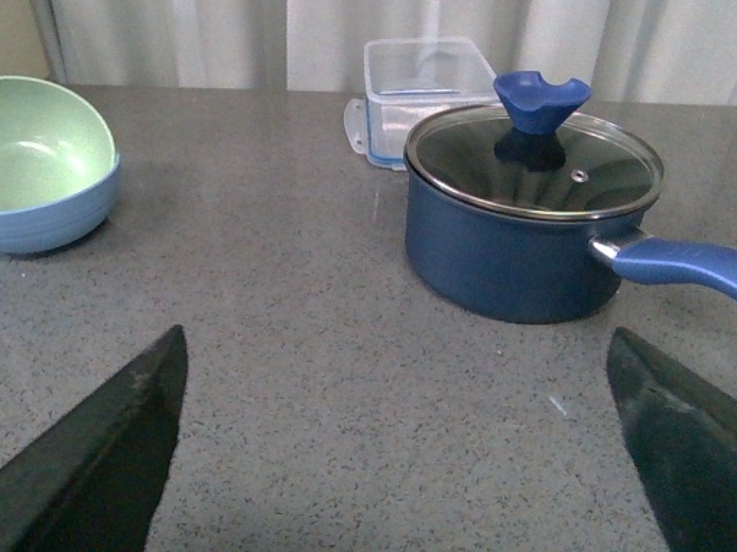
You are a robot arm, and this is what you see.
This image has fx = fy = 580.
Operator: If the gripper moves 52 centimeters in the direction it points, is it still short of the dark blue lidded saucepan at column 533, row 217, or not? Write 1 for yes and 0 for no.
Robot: 0
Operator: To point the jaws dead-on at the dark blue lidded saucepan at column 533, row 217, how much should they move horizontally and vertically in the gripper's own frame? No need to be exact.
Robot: You'd move 10 centimeters to the right and 10 centimeters down.
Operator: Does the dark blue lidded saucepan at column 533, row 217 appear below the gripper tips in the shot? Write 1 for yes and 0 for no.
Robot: 0.
